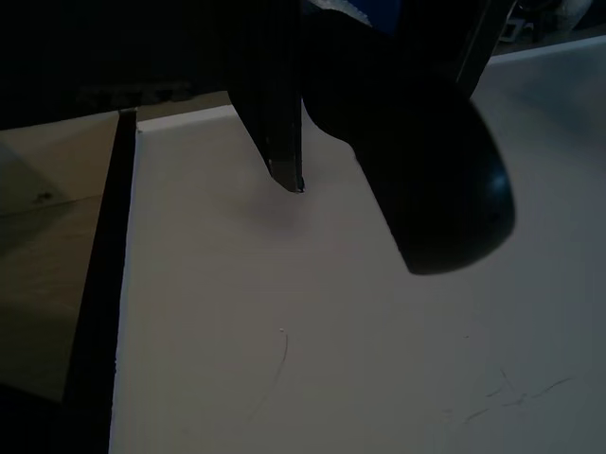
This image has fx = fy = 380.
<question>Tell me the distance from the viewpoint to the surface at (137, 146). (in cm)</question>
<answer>Looks like 57.4 centimeters.</answer>
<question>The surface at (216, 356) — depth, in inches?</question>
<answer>The depth is 11.0 inches.</answer>
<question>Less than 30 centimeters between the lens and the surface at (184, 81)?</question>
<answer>no</answer>
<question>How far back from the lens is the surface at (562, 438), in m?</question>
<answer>Depth: 0.222 meters.</answer>
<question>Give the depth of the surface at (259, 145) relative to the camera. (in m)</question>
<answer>About 0.090 meters.</answer>
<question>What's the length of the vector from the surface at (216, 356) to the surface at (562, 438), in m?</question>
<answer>I'd say 0.230 meters.</answer>
